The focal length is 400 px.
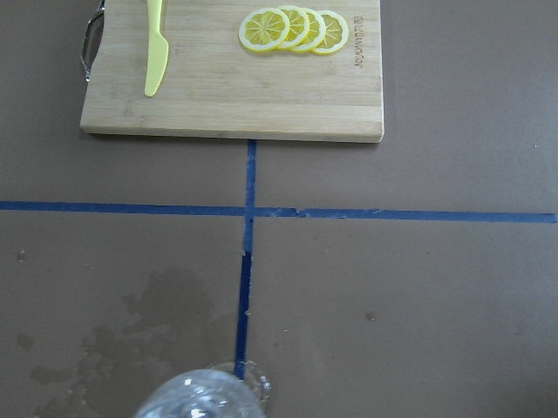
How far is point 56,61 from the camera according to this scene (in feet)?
1.578

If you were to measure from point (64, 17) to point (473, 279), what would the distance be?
0.565m

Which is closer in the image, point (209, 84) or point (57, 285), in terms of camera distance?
point (57, 285)

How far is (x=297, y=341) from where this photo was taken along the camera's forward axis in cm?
39.0

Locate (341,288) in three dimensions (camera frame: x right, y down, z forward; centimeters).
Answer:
(6.1, 8.1, 40.4)

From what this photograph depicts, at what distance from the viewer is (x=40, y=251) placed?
41.7 cm

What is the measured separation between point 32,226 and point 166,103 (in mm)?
193

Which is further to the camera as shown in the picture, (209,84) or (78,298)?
(209,84)

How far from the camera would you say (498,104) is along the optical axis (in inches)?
18.11

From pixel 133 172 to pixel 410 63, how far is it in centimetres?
34.3

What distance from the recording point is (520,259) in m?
0.411

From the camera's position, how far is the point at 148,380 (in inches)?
15.03

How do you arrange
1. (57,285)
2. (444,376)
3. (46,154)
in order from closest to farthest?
(444,376)
(57,285)
(46,154)

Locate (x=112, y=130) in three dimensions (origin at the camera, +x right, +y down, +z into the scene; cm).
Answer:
(-18.4, -8.5, 44.2)

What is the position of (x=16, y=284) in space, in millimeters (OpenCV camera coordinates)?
(-268, 78, 408)

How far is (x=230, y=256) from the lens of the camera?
0.414 m

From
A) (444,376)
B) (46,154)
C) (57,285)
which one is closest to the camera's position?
(444,376)

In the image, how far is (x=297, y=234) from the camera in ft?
1.378

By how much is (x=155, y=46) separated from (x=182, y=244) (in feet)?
0.757

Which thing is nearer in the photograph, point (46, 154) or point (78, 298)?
point (78, 298)

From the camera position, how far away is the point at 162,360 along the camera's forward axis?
1.270ft

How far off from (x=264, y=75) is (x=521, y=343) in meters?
0.383

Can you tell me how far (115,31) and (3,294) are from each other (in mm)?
314
